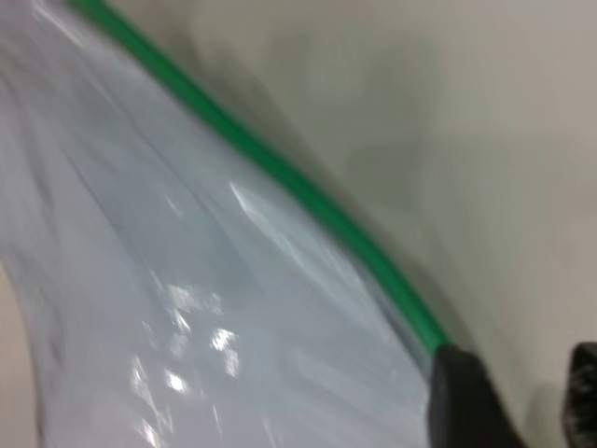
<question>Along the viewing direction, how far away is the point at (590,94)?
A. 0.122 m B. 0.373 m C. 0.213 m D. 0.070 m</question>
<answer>C. 0.213 m</answer>
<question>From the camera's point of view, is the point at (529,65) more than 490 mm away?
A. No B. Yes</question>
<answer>A. No</answer>
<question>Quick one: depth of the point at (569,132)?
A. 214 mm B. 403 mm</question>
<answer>A. 214 mm</answer>
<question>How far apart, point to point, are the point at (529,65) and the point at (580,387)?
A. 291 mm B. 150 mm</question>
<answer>B. 150 mm</answer>
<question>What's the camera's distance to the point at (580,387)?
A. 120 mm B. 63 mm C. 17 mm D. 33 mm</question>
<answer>A. 120 mm</answer>
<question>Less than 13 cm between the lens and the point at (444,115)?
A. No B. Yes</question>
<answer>A. No</answer>
